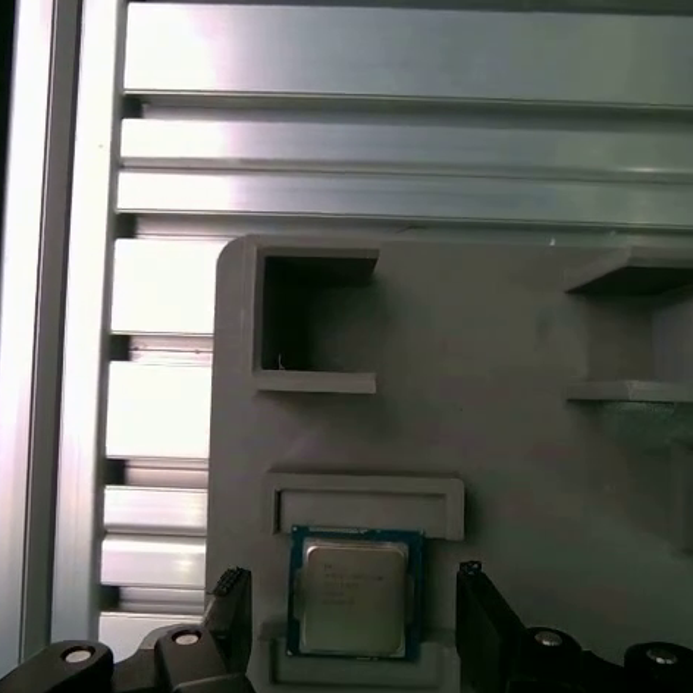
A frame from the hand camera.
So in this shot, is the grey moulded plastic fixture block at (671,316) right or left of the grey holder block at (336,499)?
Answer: right
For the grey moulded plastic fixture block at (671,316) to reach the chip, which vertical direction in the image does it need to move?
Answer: down
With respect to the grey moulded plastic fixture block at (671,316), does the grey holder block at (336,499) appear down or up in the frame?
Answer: down
